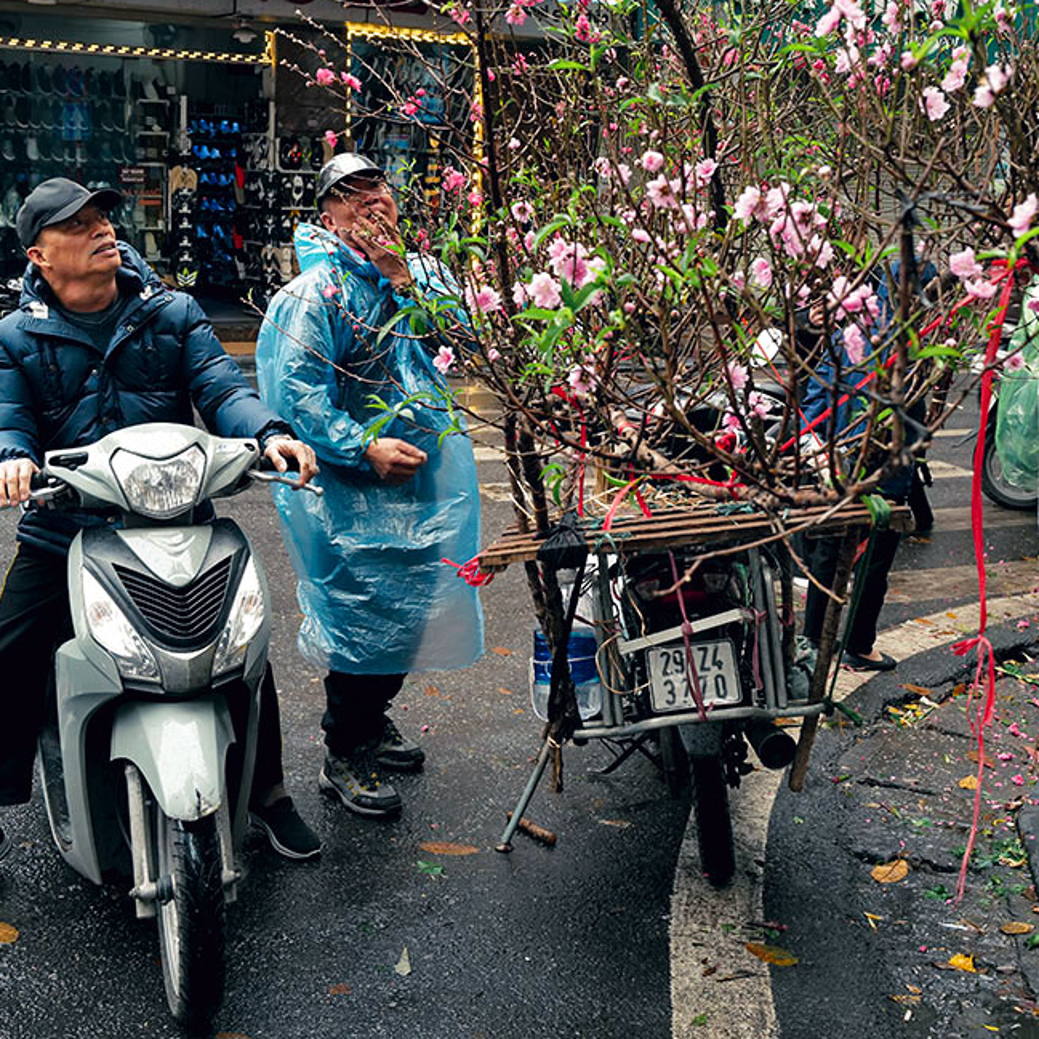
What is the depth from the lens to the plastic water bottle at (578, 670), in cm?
404.3
